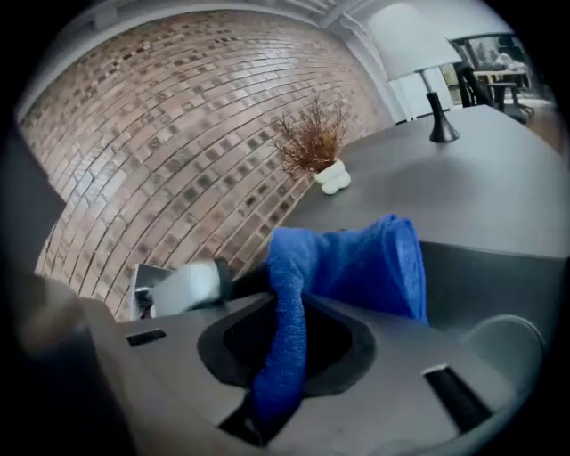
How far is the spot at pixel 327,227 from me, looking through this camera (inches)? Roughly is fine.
12 inches

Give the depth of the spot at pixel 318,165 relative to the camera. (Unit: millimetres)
344 millimetres

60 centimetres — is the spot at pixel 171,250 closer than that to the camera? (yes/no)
Yes

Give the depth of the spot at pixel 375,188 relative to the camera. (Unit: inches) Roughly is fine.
11 inches

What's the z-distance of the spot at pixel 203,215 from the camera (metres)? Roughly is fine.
0.44 metres

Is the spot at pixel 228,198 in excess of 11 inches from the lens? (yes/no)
Yes

